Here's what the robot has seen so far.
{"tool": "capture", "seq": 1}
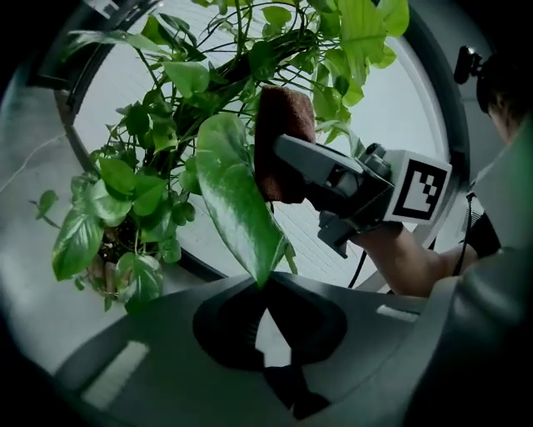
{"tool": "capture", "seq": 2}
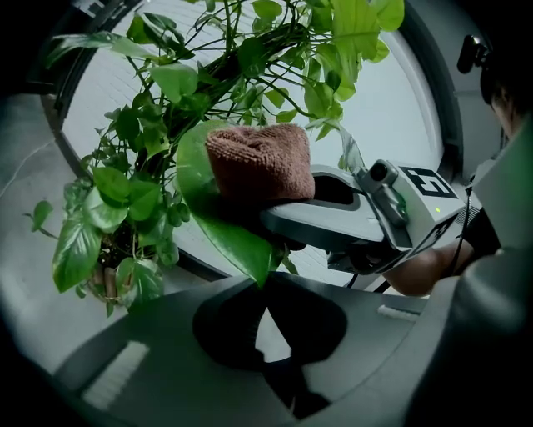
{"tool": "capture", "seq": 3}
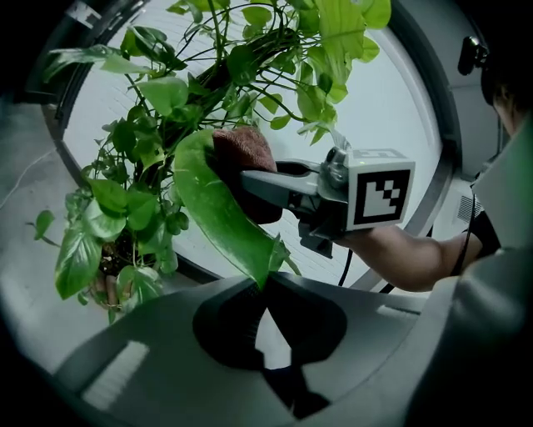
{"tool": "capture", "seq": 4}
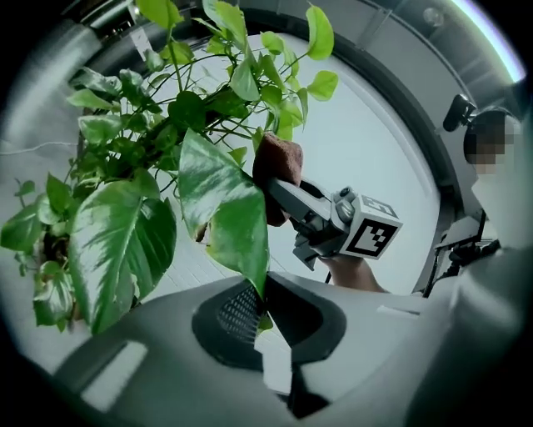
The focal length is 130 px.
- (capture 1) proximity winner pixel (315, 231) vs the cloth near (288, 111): the cloth near (288, 111)
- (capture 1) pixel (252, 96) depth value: 0.218 m
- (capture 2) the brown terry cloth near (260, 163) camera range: 0.053 m
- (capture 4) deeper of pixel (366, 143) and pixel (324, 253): pixel (366, 143)
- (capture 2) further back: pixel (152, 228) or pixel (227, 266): pixel (227, 266)
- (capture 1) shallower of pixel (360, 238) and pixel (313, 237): pixel (360, 238)
